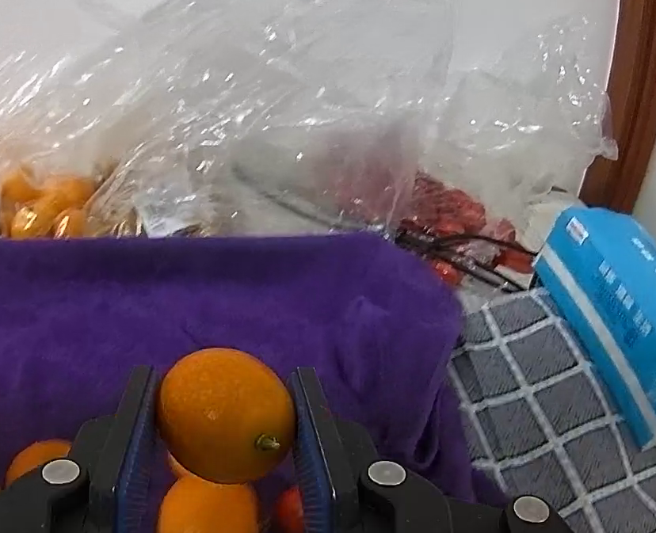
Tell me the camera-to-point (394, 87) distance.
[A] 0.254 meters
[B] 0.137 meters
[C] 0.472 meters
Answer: [A]
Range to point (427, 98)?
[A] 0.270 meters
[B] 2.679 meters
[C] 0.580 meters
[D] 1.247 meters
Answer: [A]
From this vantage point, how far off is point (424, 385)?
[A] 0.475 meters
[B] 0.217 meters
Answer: [B]
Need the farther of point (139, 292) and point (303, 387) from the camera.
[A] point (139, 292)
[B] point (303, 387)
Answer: [A]
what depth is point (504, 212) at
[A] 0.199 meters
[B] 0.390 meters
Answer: [B]
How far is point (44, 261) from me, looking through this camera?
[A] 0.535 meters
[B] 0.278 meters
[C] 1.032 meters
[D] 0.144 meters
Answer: [B]
